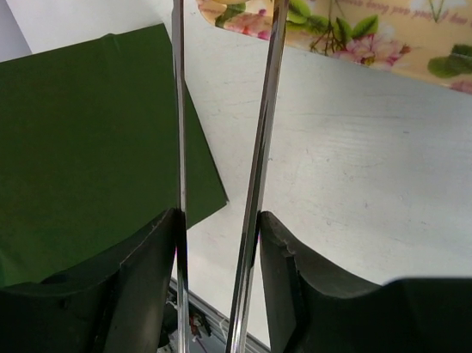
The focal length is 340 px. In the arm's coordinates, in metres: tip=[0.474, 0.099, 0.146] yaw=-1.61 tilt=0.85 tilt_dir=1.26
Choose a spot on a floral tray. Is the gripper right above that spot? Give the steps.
Floral tray: at (430, 24)
Spot straight below the gripper: (371, 121)
Gap right in the image ≈ 0.017 m
Gap up in the image ≈ 0.064 m
Image right, in the arm's axes = (cos(yaw), sin(yaw)) = (cos(-1.61), sin(-1.61)) = (-0.039, -0.999)
Image up, in the arm's axes = (-sin(yaw), cos(yaw)) = (0.999, -0.039)
Move = gap right × image right + gap up × image up = 0.017 × (-0.039, -0.999) + 0.064 × (0.999, -0.039) = (0.063, -0.019) m
Goal = tip + move = (0.474, 0.099) + (0.063, -0.019) = (0.537, 0.080) m
Length of the move = √(0.063² + (-0.019)²) = 0.066 m
Lined up (within 0.02 m)? 0.066 ≥ 0.02, so no
